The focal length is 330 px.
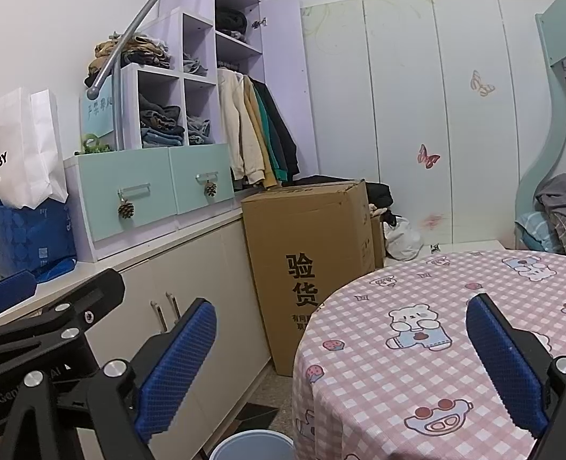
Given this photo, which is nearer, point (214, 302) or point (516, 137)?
point (214, 302)

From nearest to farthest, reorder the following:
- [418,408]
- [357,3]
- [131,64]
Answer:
1. [418,408]
2. [131,64]
3. [357,3]

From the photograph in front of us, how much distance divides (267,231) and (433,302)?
0.848 m

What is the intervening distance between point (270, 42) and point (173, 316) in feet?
5.103

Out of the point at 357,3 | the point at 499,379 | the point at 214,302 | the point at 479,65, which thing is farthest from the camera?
the point at 357,3

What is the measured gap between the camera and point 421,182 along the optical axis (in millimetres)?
1653

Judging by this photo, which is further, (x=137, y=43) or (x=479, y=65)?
(x=479, y=65)

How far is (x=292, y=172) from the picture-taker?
1569mm

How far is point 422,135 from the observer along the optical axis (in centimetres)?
159.0

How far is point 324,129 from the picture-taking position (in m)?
1.788

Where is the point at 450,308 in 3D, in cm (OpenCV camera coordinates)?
(25.1, 12.6, 45.0)

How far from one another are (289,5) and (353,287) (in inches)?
69.08

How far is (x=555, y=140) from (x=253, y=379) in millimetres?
1930

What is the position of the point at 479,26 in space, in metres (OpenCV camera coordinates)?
(1.026, -1.109, 1.301)

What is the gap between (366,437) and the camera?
260 mm

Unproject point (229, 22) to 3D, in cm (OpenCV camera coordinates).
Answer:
(-34.2, -111.2, 153.5)

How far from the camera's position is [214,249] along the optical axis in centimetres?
116.6

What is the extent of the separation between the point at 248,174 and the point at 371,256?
2.106 ft

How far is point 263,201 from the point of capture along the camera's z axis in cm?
123.9

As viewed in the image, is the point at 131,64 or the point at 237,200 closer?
the point at 131,64

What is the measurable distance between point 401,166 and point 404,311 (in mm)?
1364

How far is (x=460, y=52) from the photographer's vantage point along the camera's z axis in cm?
138.7

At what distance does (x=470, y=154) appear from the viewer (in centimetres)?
151.0
